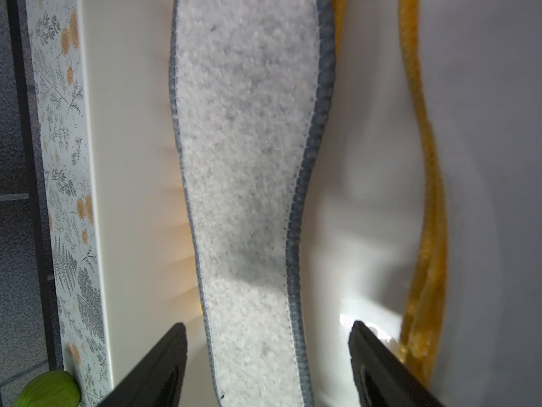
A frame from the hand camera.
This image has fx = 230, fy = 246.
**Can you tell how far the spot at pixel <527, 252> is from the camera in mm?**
76mm

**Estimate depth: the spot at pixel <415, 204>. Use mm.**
94mm

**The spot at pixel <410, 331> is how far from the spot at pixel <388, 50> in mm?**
110mm

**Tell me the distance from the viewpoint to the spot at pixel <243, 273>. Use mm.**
110mm

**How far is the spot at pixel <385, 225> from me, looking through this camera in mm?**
103mm

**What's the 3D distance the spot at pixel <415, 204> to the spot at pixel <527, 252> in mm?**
34mm

